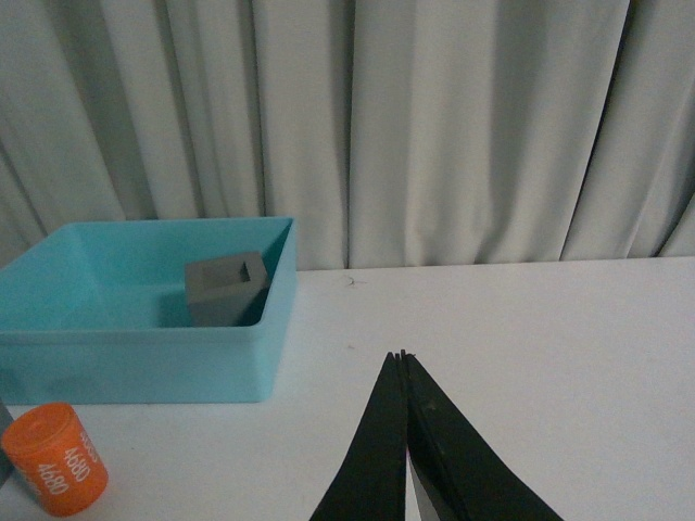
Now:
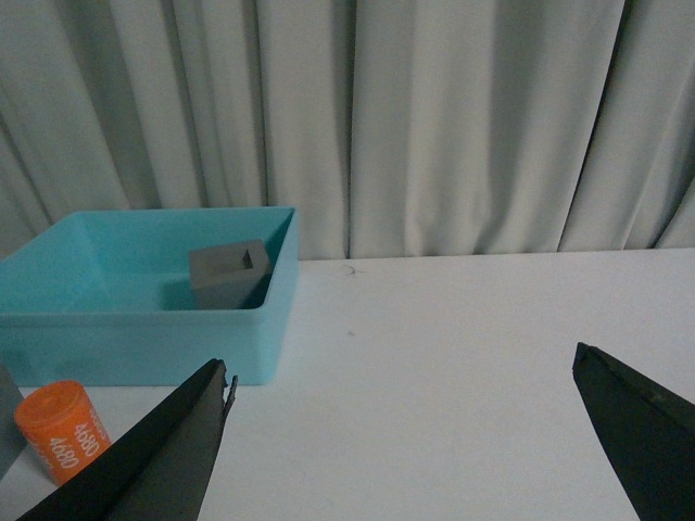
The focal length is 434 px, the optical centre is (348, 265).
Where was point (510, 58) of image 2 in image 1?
[512, 65]
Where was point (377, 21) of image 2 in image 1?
[376, 29]
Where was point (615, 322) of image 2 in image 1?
[620, 335]
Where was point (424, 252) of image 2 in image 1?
[424, 262]
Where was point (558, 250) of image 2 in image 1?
[561, 259]
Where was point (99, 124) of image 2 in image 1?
[93, 134]
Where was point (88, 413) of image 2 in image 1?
[78, 436]
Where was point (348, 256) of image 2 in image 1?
[347, 266]
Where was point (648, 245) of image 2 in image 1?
[652, 254]
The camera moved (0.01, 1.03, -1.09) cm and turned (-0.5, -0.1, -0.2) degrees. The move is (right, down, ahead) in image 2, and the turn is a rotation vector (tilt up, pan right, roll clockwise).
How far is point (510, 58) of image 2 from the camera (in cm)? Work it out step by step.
In image 1: (512, 65)
Lens distortion: small
With the camera's turn undone = (512, 65) rotated by (0.5, 0.1, 0.2) degrees = (514, 61)
Shift in x = 514 - 510 = 4 px, too small to triangulate
Depth ≈ 51.8 cm
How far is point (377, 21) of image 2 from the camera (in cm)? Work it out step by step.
In image 1: (376, 29)
Lens distortion: small
With the camera's turn undone = (376, 29) rotated by (0.5, 0.1, 0.2) degrees = (378, 24)
Shift in y = 24 - 21 = 3 px, too small to triangulate
Depth ≈ 47.8 cm
